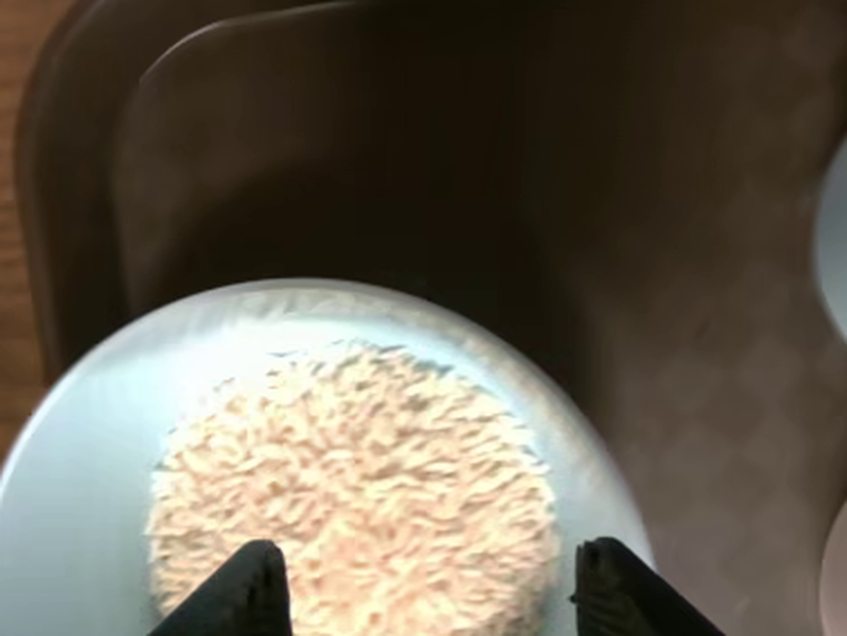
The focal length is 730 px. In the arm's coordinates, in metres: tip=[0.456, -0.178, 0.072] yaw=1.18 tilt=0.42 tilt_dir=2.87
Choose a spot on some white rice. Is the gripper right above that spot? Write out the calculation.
White rice: pixel (349, 455)
Spot straight below the gripper: (442, 459)
Offset right in the image ≈ -0.021 m
Offset up in the image ≈ 0.000 m
Image right, in the arm's axes = (cos(yaw), sin(yaw)) = (cos(1.18), sin(1.18)) = (0.381, 0.925)
Image up, in the arm's axes = (-sin(yaw), cos(yaw)) = (-0.925, 0.381)
Move = offset right × image right + offset up × image up = -0.021 × (0.381, 0.925) + 0.000 × (-0.925, 0.381) = (-0.008, -0.019) m
Goal = tip + move = (0.456, -0.178) + (-0.008, -0.019) = (0.448, -0.197) m
Length of the move = √((-0.008)² + (-0.019)²) = 0.021 m
Lined up (within 0.02 m)? 0.021 ≥ 0.02, so no
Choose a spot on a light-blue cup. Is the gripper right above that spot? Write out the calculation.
Light-blue cup: pixel (64, 598)
Spot straight below the gripper: (442, 459)
Offset right in the image ≈ -0.076 m
Offset up in the image ≈ -0.026 m
Image right, in the arm's axes = (cos(yaw), sin(yaw)) = (cos(1.18), sin(1.18)) = (0.381, 0.925)
Image up, in the arm's axes = (-sin(yaw), cos(yaw)) = (-0.925, 0.381)
Move = offset right × image right + offset up × image up = -0.076 × (0.381, 0.925) + (-0.026) × (-0.925, 0.381) = (-0.005, -0.080) m
Goal = tip + move = (0.456, -0.178) + (-0.005, -0.080) = (0.451, -0.258) m
Length of the move = √((-0.005)² + (-0.080)²) = 0.080 m
Lined up (within 0.02 m)? 0.080 ≥ 0.02, so no
